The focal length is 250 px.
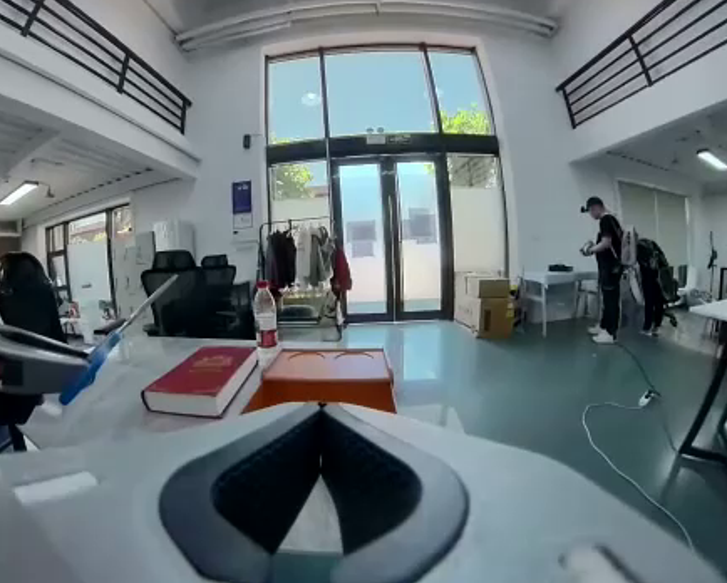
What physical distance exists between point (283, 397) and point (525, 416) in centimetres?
167.4

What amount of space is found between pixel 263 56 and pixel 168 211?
2919mm

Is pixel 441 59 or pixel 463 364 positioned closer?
pixel 463 364

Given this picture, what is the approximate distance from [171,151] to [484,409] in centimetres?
426.9

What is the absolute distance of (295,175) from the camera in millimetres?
3320

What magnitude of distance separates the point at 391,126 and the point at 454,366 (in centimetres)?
324.4

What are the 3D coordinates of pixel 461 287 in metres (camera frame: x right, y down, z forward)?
(1.292, -0.049, 3.288)

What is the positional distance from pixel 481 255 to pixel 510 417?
2.653 metres

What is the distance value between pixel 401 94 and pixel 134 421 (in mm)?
4433

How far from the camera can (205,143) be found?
114.39 inches

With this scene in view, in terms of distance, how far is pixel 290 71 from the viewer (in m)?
3.067

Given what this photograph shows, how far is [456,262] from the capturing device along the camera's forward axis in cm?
359.7

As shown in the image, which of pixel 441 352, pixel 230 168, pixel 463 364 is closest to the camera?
pixel 463 364

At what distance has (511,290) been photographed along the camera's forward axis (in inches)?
122.04

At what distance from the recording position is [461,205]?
11.489 feet

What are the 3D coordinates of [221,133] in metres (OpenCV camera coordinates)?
(-1.987, -2.302, 2.904)

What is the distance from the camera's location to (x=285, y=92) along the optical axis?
10.223 ft

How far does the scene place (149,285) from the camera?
4.844 feet

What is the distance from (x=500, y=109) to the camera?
3.068 meters

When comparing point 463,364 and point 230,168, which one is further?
point 230,168

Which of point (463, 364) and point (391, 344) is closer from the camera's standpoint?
point (463, 364)

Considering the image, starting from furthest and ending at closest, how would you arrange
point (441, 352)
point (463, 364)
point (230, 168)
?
1. point (230, 168)
2. point (441, 352)
3. point (463, 364)

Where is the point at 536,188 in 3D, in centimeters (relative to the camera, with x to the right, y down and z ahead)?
(253.4, -143.4, 320.1)
